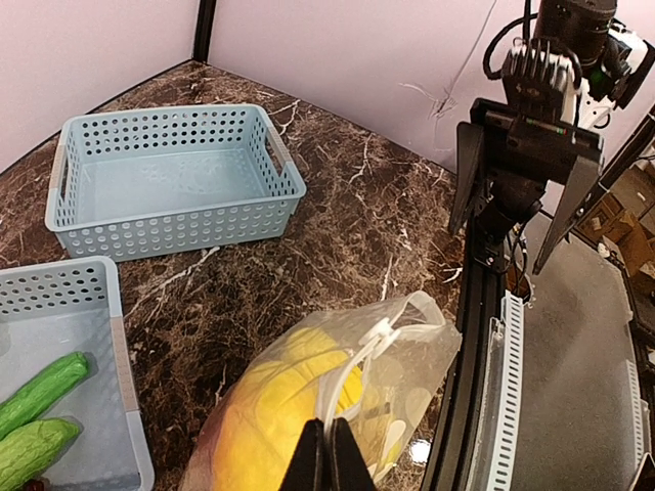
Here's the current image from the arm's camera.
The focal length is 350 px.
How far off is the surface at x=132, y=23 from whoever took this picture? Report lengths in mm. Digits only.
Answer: 522
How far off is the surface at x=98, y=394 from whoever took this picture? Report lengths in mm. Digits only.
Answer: 272
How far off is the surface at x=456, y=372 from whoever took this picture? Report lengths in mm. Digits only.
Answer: 401
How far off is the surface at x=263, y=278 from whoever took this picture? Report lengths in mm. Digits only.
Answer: 414
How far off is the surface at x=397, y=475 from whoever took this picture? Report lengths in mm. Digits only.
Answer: 304
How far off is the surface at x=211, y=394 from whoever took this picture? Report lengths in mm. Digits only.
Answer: 313
